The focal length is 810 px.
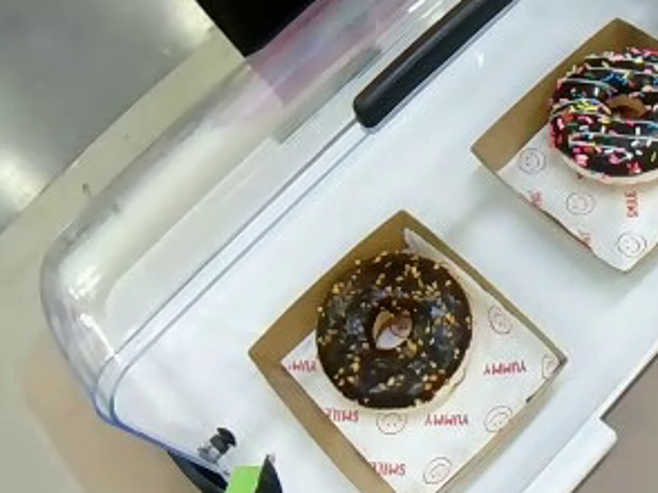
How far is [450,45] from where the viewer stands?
0.336 m

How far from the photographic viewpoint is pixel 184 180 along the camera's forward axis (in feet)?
1.175

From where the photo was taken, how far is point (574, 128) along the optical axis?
470 mm

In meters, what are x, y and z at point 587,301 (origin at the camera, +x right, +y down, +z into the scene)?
(0.149, 0.033, 0.453)

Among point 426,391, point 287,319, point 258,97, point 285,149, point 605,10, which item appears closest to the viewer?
point 285,149

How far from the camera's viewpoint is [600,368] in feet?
1.417

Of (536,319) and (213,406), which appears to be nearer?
(536,319)

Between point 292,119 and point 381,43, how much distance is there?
5.2 cm

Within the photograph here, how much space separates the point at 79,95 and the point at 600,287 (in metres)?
1.808

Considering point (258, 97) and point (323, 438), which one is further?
point (323, 438)

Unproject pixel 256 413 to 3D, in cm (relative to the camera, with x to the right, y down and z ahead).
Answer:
(-4.6, 10.0, 48.3)

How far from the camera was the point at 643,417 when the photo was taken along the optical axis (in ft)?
1.395

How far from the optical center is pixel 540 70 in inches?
20.87

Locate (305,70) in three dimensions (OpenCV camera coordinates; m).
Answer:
(-0.012, -0.079, 0.362)

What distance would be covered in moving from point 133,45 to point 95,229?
179.3 centimetres

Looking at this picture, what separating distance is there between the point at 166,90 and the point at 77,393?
57.89 inches

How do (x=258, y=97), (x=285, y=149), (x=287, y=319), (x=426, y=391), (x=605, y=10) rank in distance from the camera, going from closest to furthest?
1. (x=285, y=149)
2. (x=258, y=97)
3. (x=426, y=391)
4. (x=287, y=319)
5. (x=605, y=10)

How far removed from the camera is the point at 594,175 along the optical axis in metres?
0.466

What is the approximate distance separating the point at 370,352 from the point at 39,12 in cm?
210.8

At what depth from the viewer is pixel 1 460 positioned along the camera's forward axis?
1601mm

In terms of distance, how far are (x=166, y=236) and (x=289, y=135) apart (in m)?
0.068

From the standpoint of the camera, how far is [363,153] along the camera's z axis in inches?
21.47

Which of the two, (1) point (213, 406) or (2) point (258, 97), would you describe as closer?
(2) point (258, 97)
